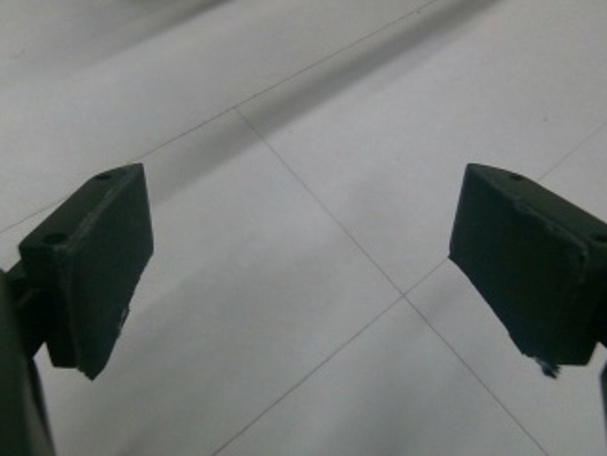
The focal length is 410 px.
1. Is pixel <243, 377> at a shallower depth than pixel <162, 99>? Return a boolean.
true
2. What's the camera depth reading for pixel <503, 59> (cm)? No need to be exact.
About 18 centimeters.
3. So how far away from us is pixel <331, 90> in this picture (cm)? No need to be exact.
Maybe 16 centimeters.
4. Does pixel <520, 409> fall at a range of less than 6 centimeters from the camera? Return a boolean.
false
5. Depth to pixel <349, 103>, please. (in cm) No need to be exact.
About 16 centimeters.
